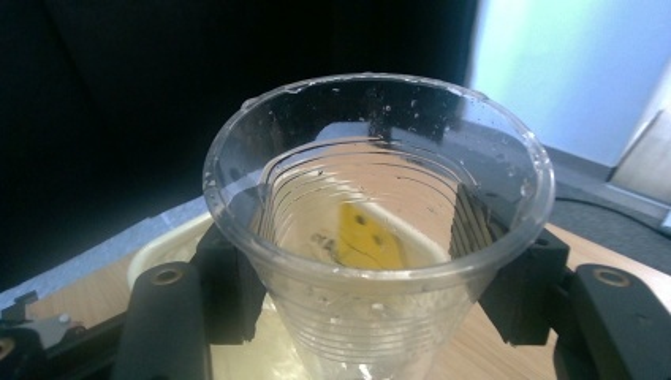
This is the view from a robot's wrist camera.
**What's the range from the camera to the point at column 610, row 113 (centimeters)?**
Depth: 142.5cm.

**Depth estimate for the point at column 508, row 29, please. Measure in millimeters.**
The depth is 1538mm.

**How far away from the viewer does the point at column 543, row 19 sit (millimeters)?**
Somewhere near 1427mm.

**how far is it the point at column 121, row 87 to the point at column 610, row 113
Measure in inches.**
roughly 70.3in

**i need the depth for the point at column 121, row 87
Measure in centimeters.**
Somewhere near 87.6cm.

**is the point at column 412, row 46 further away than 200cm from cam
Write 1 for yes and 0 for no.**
0

